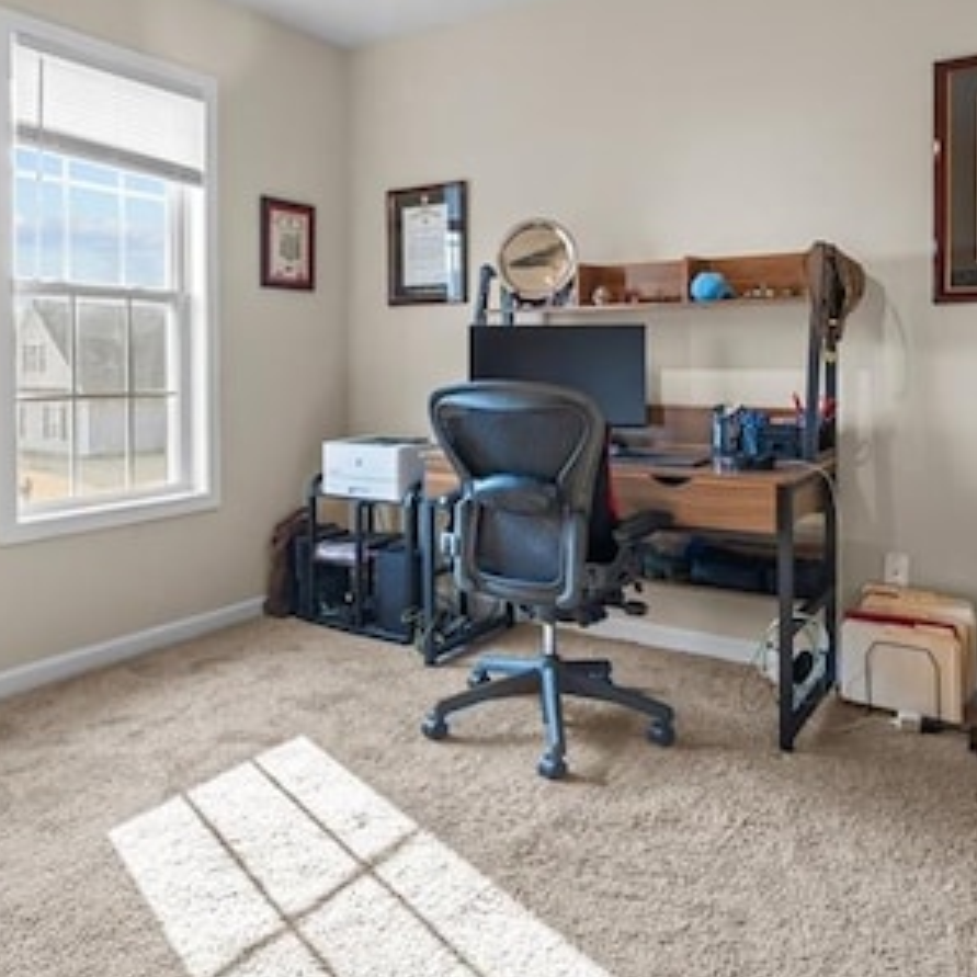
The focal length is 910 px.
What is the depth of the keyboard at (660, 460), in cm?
297.3
